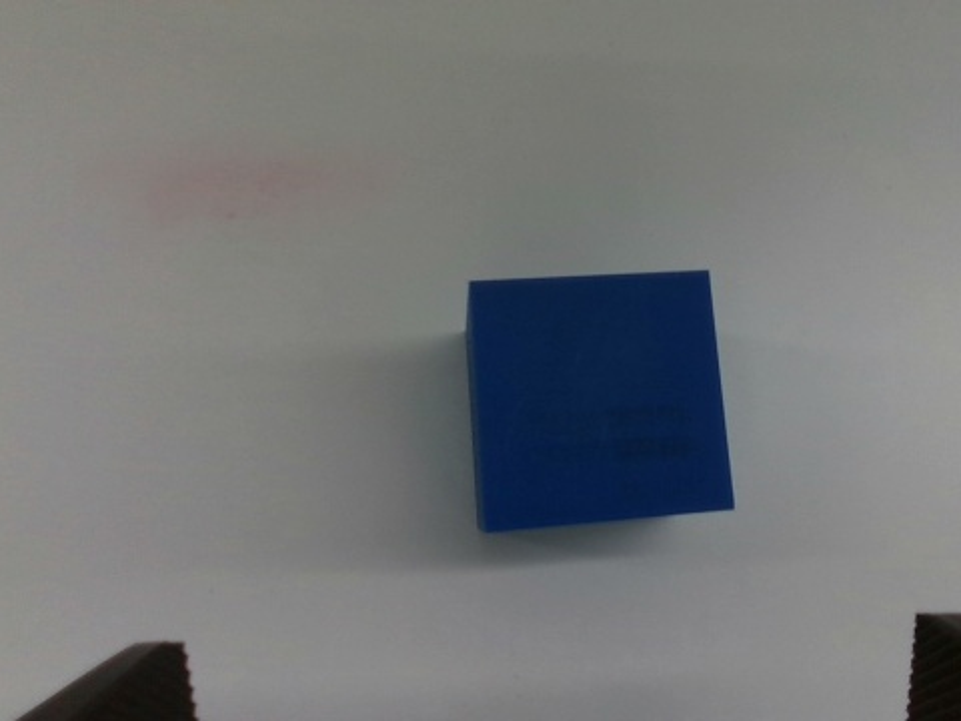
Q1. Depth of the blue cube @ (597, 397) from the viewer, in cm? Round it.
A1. 19 centimetres.

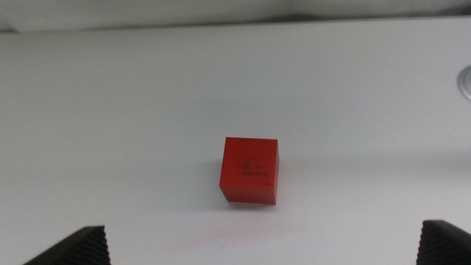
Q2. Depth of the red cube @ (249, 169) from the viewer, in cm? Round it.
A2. 35 centimetres.

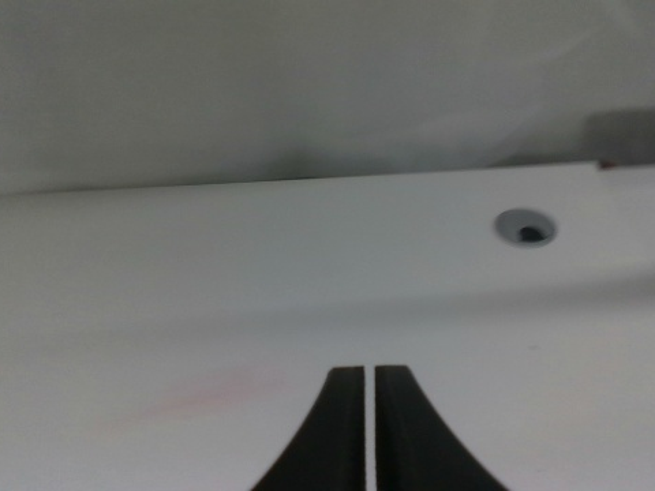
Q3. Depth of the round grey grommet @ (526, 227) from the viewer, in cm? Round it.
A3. 57 centimetres.

